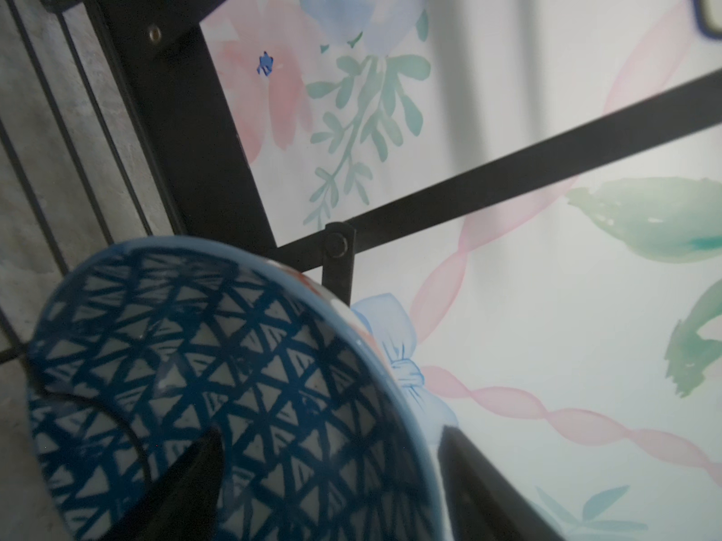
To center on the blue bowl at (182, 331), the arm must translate left.
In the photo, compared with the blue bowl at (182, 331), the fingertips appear lower.
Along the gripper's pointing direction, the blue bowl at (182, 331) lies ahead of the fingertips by 3.1 centimetres.
